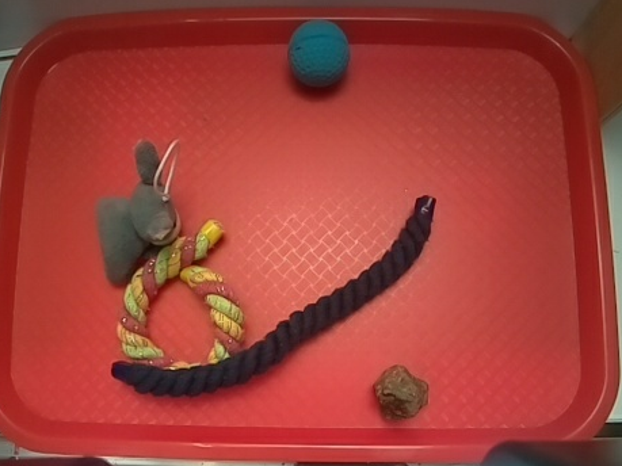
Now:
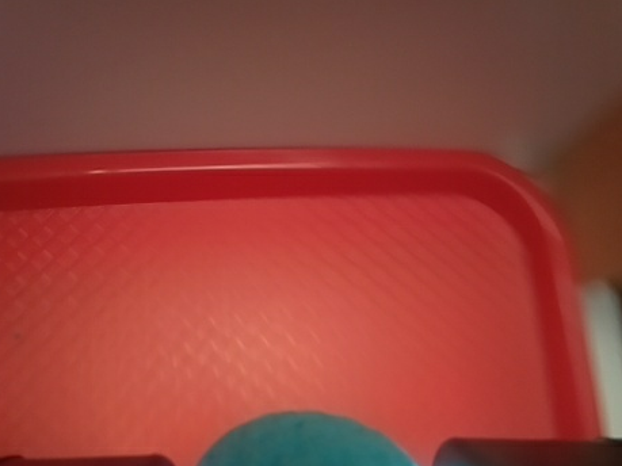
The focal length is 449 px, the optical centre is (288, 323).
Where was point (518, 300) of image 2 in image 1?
[555, 128]
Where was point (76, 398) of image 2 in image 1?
[239, 162]
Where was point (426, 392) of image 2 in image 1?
[475, 183]
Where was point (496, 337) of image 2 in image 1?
[534, 153]
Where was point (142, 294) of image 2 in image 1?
[285, 101]
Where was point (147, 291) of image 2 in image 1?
[288, 99]
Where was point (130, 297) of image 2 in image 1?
[277, 102]
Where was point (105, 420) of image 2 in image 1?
[255, 177]
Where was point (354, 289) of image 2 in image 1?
[430, 108]
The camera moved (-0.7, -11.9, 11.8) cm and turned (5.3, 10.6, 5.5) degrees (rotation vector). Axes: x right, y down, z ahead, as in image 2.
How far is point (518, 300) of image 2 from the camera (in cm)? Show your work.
In image 1: (555, 128)
Lens distortion: too large to triangulate
Depth ≈ 25.5 cm
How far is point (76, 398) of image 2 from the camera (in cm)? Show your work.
In image 1: (239, 162)
Lens distortion: small
With the camera's turn undone = (239, 162) rotated by (-5.3, -10.6, -5.5) degrees = (141, 211)
Disparity in y = 211 − 398 = -187 px
Pixels from centre = 211 − 323 = -112 px
Depth = (focal length × move down − pixels from centre × move ahead) / disparity = (449 × (-11.9) − (-112) × 11.8) / (-187) = (-5343.1 − (-1321.6)) / (-187) = -4021.5 / (-187) = 21.5 cm
